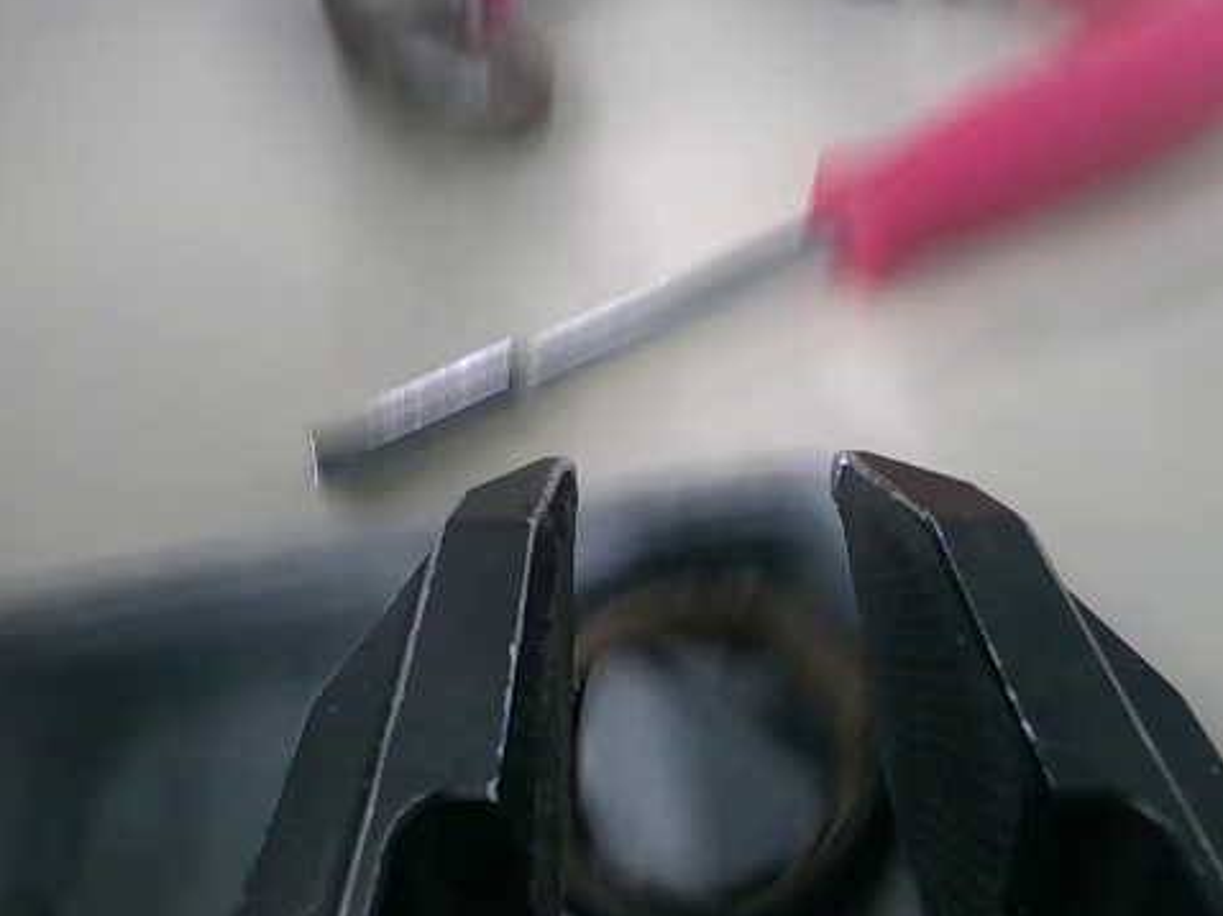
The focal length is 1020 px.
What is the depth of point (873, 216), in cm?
15.0
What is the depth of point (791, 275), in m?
0.162
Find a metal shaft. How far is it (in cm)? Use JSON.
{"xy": [492, 377], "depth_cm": 15.3}
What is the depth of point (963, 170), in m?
0.151
